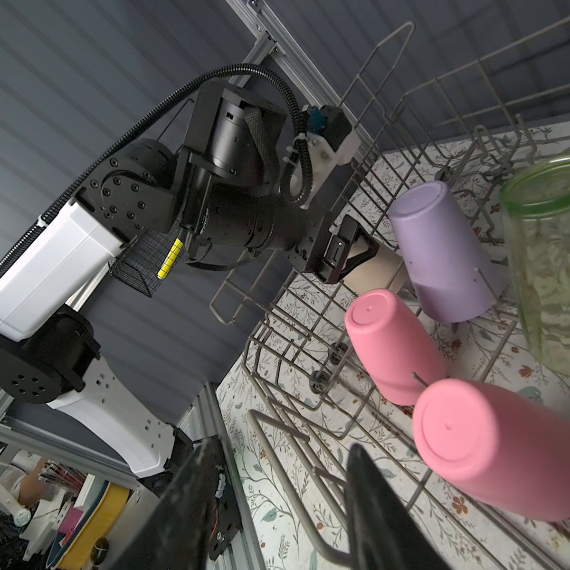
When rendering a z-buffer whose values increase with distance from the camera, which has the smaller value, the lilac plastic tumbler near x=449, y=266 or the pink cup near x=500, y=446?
the pink cup

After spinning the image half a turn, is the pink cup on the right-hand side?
no

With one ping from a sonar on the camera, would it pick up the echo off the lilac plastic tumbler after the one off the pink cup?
yes

